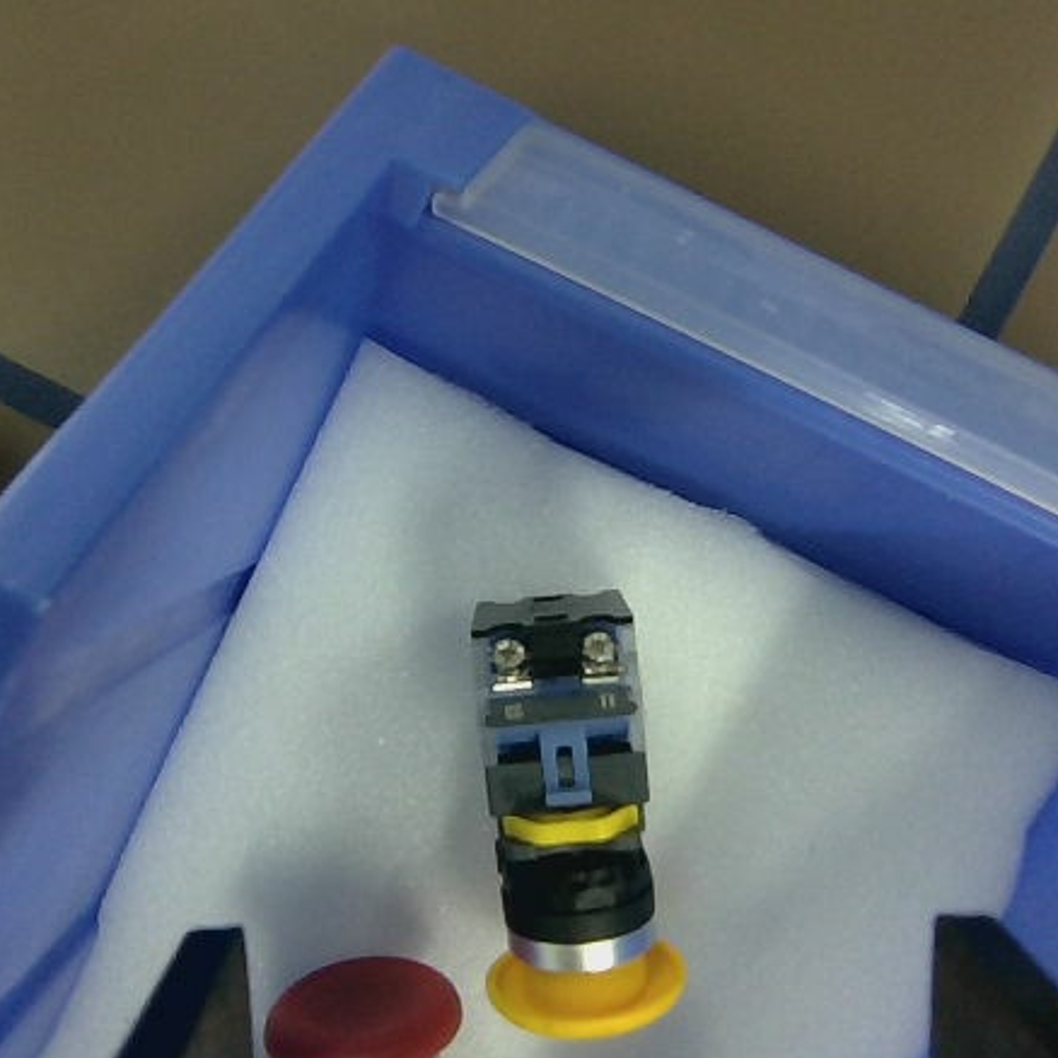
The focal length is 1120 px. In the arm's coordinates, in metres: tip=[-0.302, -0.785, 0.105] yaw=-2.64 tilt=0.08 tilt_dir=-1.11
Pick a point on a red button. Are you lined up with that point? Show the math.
Red button: at (358, 1025)
Going straight down, the gripper lands at: (566, 857)
Gap right in the image ≈ -0.040 m
Gap up in the image ≈ -0.035 m
Image right, in the arm's axes = (cos(yaw), sin(yaw)) = (cos(-2.64), sin(-2.64)) = (-0.877, -0.481)
Image up, in the arm's axes = (-sin(yaw), cos(yaw)) = (0.481, -0.877)
Move = gap right · image right + gap up · image up = -0.040 · (-0.877, -0.481) + (-0.035) · (0.481, -0.877) = (0.018, 0.050) m
Target = tip + move = (-0.302, -0.785) + (0.018, 0.050) = (-0.284, -0.735) m
Distance to move = √(0.018² + 0.050²) = 0.053 m
Lined up (within 0.02 m)? 0.053 ≥ 0.02, so no
